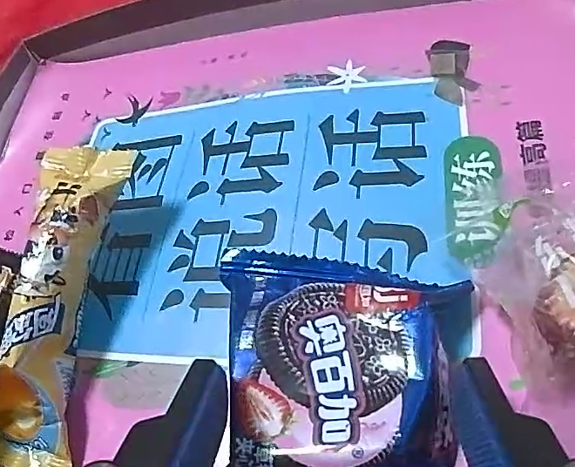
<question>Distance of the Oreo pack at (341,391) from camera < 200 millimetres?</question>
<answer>yes</answer>
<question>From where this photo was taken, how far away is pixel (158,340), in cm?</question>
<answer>It's roughly 17.4 centimetres from the lens.</answer>
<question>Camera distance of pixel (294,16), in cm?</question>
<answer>Around 24.0 centimetres.</answer>
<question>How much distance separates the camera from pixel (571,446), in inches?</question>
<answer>Somewhere near 4.6 inches.</answer>
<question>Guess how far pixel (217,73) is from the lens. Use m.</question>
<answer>Pixel (217,73) sits about 0.240 metres away.</answer>
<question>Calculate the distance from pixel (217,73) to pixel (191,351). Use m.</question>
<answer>Around 0.133 metres.</answer>
